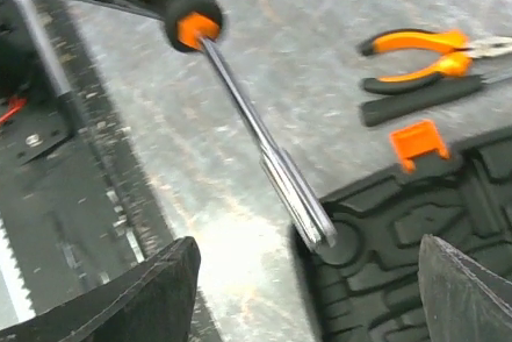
### Suppose you trimmed away the left half of the picture. Would most of the orange latch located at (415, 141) remain? Format: JSON
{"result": "yes"}

### To slip past the orange latch without contact, should the gripper travel along the left or right part of the frame? Format: JSON
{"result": "left"}

